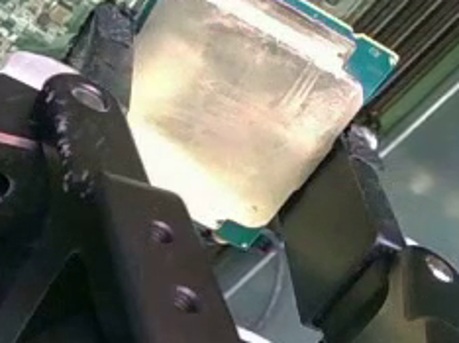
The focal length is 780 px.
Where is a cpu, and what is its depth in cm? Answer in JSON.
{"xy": [257, 81], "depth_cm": 13.9}
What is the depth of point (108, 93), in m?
0.118
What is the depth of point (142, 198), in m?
0.090
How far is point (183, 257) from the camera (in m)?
0.084
